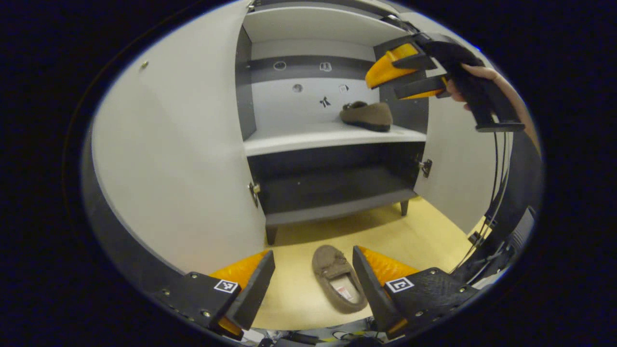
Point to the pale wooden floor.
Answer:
[424, 236]

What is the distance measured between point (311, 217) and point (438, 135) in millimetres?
423

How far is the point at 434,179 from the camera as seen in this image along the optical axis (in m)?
0.328

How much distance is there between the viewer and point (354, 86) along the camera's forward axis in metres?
0.456

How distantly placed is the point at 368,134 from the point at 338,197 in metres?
0.221

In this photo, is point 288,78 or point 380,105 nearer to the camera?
point 380,105

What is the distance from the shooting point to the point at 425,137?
1.095 ft

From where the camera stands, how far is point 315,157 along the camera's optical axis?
1.871ft

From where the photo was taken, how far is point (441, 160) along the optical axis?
295mm

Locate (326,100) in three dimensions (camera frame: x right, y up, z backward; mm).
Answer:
(59, 294, -473)

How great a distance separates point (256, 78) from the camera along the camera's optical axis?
0.395 meters

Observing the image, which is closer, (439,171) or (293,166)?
(439,171)

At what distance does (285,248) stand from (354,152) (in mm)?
461

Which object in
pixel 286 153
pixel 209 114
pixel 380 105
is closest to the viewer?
pixel 209 114

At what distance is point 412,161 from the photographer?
411 millimetres

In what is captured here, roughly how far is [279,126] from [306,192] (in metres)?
0.262

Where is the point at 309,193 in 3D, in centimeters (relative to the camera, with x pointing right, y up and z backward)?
(-0.1, -6.2, -47.2)

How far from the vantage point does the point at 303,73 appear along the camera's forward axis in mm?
413
